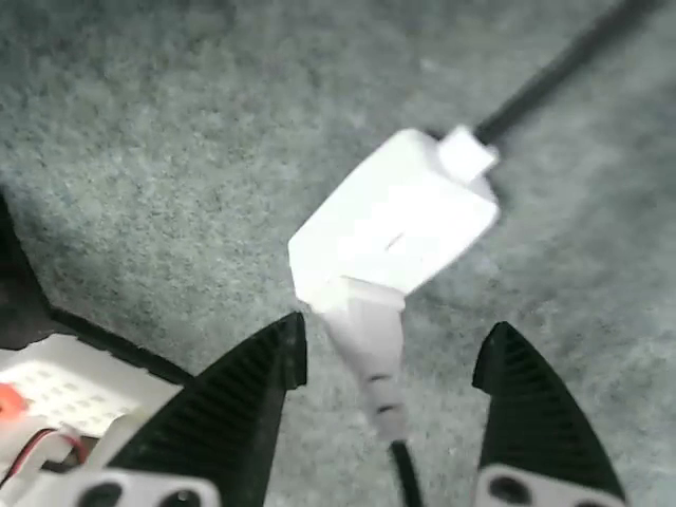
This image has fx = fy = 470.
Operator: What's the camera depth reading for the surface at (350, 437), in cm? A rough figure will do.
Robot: 20 centimeters
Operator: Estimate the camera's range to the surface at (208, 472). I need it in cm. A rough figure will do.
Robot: 8 centimeters
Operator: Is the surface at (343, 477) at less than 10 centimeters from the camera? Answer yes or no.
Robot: no
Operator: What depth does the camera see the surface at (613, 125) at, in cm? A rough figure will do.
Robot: 11 centimeters
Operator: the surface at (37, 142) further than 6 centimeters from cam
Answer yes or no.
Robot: yes
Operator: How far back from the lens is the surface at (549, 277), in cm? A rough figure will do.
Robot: 13 centimeters
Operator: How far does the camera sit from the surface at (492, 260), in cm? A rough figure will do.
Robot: 13 centimeters
